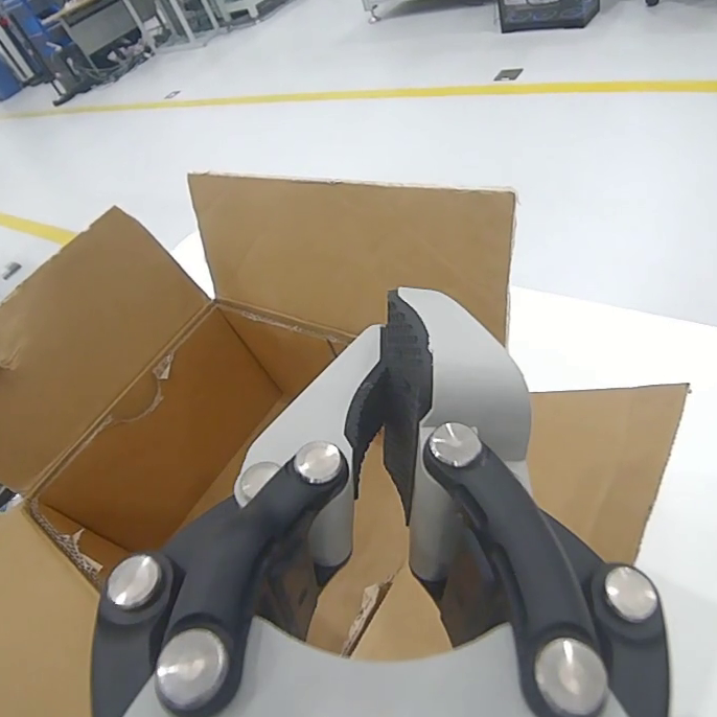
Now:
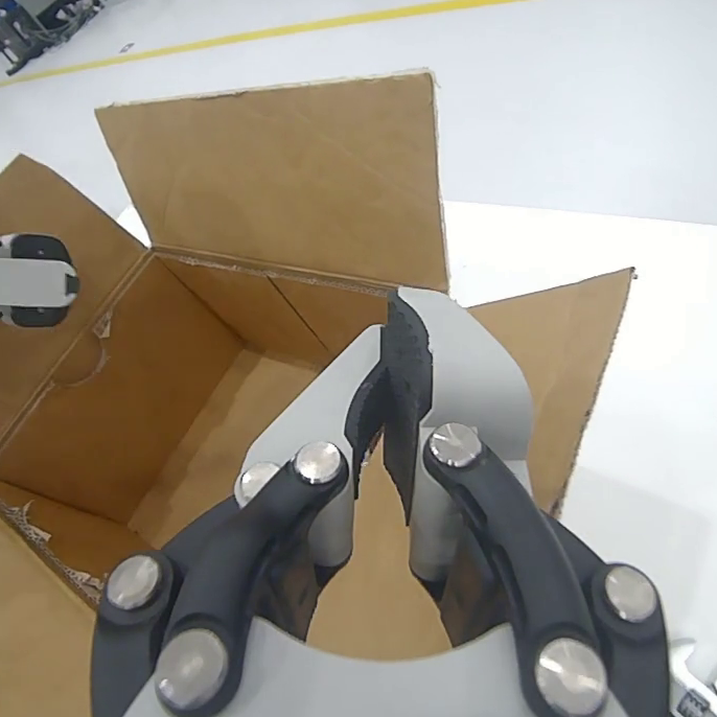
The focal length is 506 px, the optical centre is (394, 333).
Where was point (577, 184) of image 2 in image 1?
[593, 267]
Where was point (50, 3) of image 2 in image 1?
[104, 45]
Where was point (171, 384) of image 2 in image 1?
[212, 428]
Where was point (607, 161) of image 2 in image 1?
[624, 248]
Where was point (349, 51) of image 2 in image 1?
[384, 121]
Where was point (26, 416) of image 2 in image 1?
[81, 447]
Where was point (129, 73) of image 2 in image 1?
[172, 118]
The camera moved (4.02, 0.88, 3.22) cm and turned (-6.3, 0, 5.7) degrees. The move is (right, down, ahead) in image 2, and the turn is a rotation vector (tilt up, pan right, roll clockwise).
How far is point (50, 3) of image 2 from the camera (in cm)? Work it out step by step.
In image 1: (104, 45)
Lens distortion: too large to triangulate
Estimated depth ≈ 422.4 cm
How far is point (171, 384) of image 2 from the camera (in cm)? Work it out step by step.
In image 1: (212, 428)
Lens distortion: small
Without the rotation = (212, 428) rotated by (6.3, 0, -5.7) degrees = (222, 389)
Disparity in x = 222 - 171 = 51 px
Pixels from centre = 222 - 394 = -172 px
Depth = (focal length × move right - pixels from centre × move ahead) / disparity = (506 × 4.02 - (-172) × 3.22) / 51 = (2034.12 - (-553.84)) / 51 = 2587.96 / 51 = 50.7 cm
